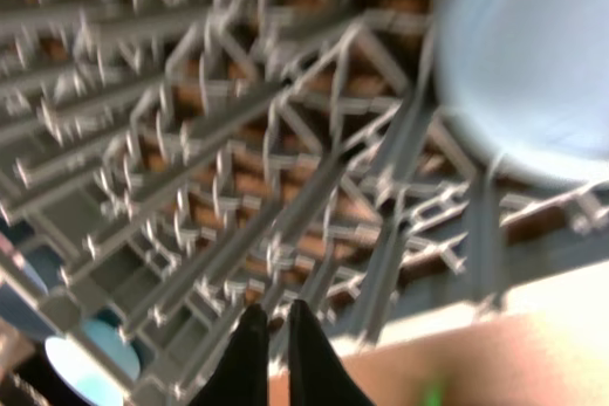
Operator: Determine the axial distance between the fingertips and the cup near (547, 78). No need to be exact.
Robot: 7cm
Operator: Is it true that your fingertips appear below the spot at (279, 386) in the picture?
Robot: no
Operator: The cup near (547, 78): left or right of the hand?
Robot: right
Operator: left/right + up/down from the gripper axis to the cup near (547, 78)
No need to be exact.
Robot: 10cm to the right, 5cm up
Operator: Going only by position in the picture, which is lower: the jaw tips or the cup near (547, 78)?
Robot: the jaw tips
